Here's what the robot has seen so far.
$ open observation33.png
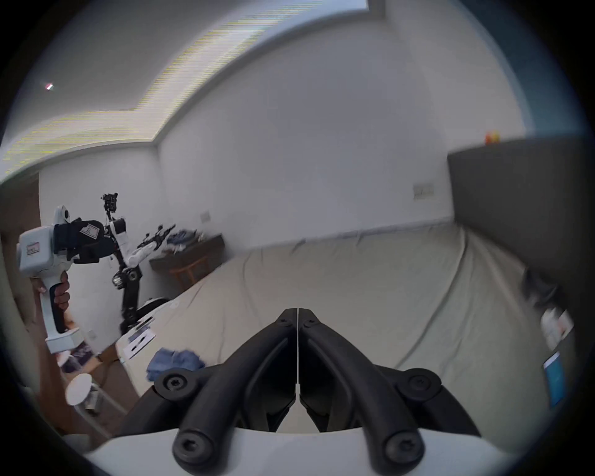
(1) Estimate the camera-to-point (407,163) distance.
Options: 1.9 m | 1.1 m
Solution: 1.1 m
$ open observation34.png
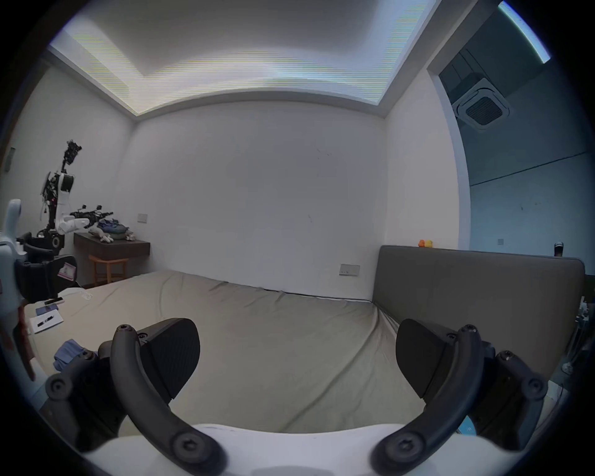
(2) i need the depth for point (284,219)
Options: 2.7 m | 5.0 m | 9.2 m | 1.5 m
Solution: 1.5 m
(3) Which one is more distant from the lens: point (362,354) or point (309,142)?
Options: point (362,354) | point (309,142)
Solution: point (309,142)
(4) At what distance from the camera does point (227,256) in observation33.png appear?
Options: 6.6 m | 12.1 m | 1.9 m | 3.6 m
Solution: 1.9 m
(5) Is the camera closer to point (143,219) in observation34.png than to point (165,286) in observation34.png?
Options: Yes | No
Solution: No
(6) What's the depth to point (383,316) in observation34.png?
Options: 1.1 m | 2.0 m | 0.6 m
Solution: 1.1 m
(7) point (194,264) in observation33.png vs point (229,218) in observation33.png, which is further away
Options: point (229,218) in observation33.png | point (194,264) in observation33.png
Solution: point (229,218) in observation33.png
